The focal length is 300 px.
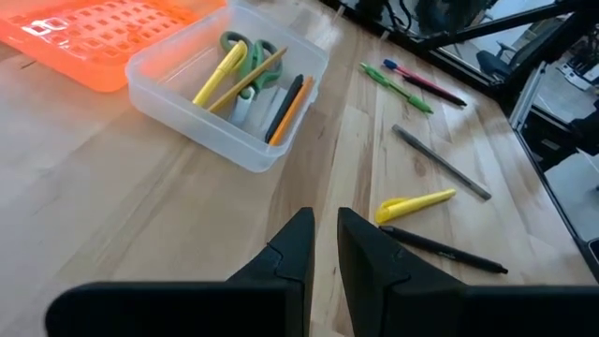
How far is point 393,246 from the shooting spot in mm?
75

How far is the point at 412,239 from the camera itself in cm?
27.1

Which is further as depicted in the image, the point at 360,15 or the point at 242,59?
the point at 360,15

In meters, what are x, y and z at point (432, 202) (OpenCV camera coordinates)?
(0.140, 0.034, 0.322)

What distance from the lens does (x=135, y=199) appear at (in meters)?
0.195

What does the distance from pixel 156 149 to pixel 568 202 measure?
1.974 feet

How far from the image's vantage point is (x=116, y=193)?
192 mm

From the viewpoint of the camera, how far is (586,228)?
17.20 inches

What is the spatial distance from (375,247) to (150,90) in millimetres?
205

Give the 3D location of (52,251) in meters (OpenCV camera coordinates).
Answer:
(-0.131, 0.042, 0.158)

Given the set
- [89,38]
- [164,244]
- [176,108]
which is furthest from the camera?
[89,38]

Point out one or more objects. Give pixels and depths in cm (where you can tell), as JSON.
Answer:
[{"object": "yellow marker", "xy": [217, 76], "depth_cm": 28.6}, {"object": "clear supply box", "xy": [229, 94]}]

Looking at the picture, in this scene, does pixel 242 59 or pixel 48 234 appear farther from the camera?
pixel 242 59

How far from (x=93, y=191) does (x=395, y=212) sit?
0.781 feet

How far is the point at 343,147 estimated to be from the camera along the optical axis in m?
0.328

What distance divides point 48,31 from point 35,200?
0.544 feet

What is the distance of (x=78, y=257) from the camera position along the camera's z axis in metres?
0.161

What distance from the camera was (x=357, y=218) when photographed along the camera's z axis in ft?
0.314
